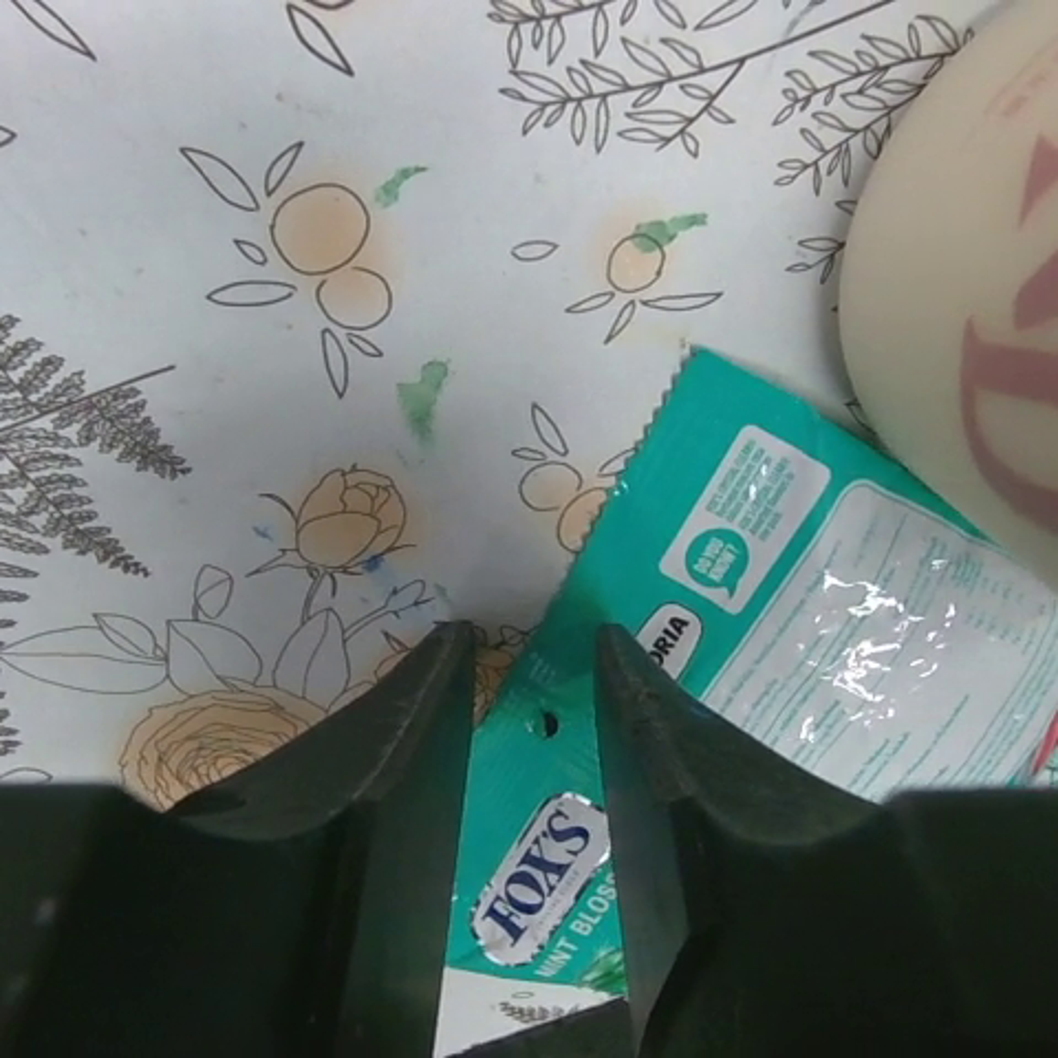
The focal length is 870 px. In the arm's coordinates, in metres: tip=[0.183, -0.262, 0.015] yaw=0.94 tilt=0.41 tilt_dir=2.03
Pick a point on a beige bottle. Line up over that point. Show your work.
Beige bottle: pixel (1052, 296)
Where the gripper would land: (527, 632)
Error right in the image ≈ 0.042 m
Error up in the image ≈ 0.069 m
Image right, in the arm's axes = (cos(yaw), sin(yaw)) = (cos(0.94), sin(0.94)) = (0.590, 0.808)
Image up, in the arm's axes = (-sin(yaw), cos(yaw)) = (-0.808, 0.590)
Move = error right × image right + error up × image up = 0.042 × (0.590, 0.808) + 0.069 × (-0.808, 0.590) = (-0.031, 0.075) m
Goal = tip + move = (0.183, -0.262) + (-0.031, 0.075) = (0.152, -0.187) m
Length of the move = √((-0.031)² + 0.075²) = 0.081 m
Lined up before moving (within 0.02 m)? 0.081 ≥ 0.02, so no
